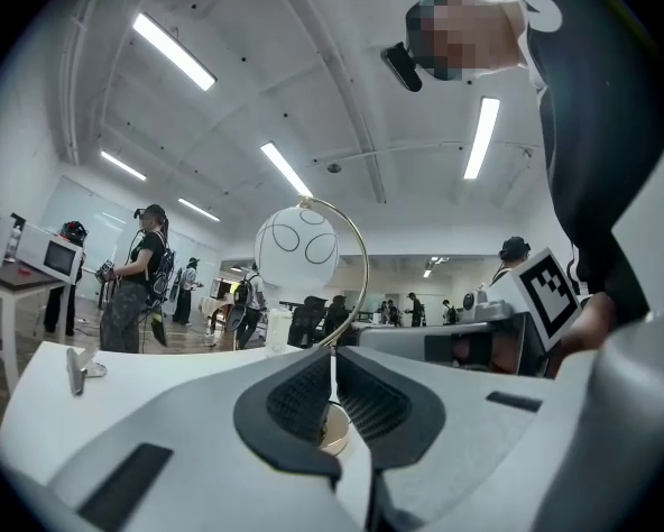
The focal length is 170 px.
Prompt: Along the viewing direction, how far away is point 390,144? Reply in plain English.
Response: Seen from the camera, point 390,144 lies at a depth of 2.18 meters.

Prompt: Which is the more faraway one, point 214,314 or point 206,282? Reply in plain English.
Response: In terms of distance to the camera, between point 214,314 and point 206,282 the larger belongs to point 206,282.

Prompt: From the camera's point of view, is point 411,209 or point 344,130 farther away? Reply in plain English.
Response: Given point 344,130 and point 411,209, the farther one from the lens is point 411,209.

Prompt: Along the viewing direction, how far away is point 417,212? Reply in plain English.
Response: Along the camera's viewing axis, point 417,212 is 3.14 meters out.

Prompt: From the camera, how far is point 358,175? Reply in plain English.
Response: The z-distance from the camera to point 358,175 is 3.08 meters.

